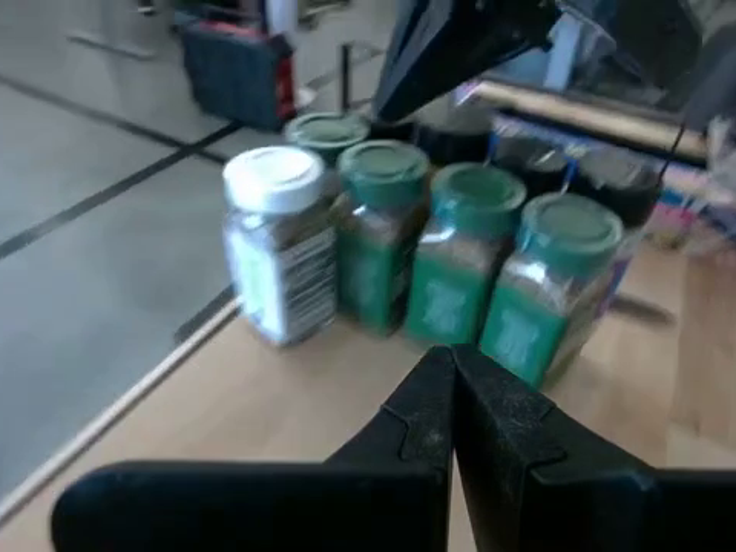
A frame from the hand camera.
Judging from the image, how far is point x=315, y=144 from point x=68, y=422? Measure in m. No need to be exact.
1.22 meters

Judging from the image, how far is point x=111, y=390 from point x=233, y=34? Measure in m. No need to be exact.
1.59 meters

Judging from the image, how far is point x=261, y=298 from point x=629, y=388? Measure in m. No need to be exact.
0.25 meters

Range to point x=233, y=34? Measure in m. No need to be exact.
2.16 meters

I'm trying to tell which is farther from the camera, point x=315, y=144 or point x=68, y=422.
point x=68, y=422

